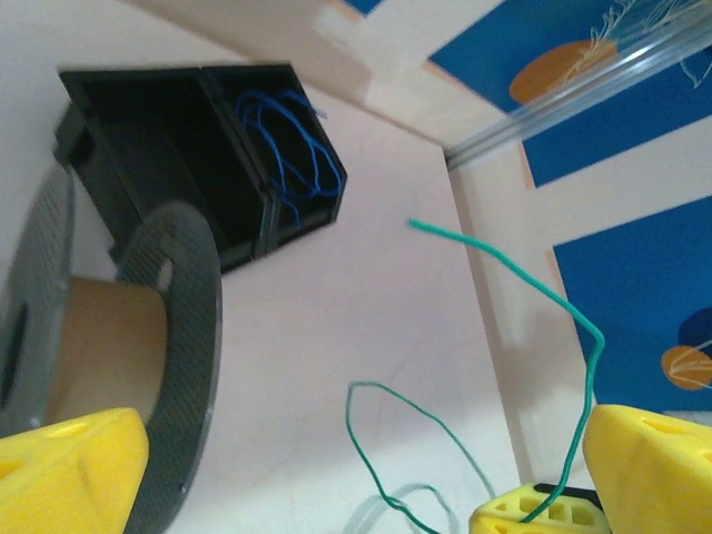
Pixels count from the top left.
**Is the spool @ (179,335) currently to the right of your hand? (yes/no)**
No

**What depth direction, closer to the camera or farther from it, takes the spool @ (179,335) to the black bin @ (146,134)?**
Farther

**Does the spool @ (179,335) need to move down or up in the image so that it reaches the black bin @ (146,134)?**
Up

